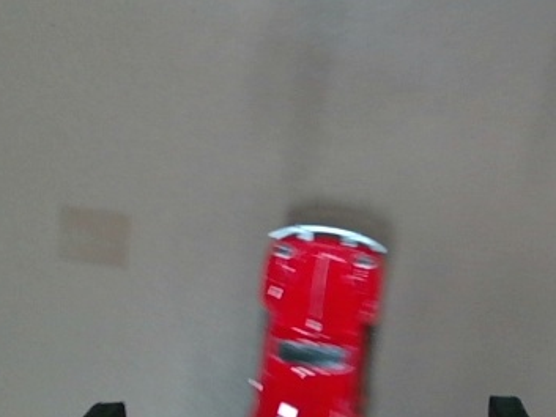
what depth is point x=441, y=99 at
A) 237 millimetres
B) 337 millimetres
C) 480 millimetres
A)
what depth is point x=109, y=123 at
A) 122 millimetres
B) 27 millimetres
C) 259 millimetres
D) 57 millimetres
C)
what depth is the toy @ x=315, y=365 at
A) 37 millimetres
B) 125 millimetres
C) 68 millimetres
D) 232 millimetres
D)
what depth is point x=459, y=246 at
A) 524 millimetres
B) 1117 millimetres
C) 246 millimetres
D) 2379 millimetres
C)
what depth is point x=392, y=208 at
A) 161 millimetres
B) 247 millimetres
B)
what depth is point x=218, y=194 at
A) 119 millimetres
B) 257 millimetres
B)
